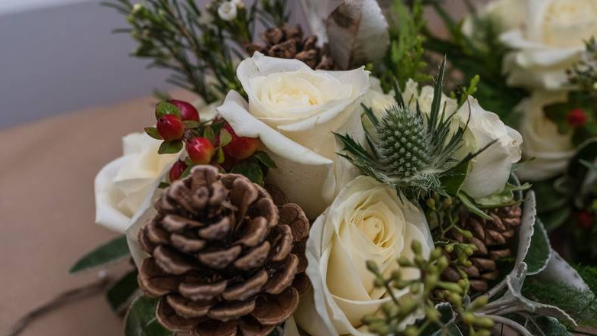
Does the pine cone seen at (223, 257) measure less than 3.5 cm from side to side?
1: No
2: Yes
1: No
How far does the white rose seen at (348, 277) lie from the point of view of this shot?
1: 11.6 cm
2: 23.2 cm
2: 23.2 cm
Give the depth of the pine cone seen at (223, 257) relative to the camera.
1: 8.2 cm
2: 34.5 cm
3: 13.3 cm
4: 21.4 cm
4: 21.4 cm
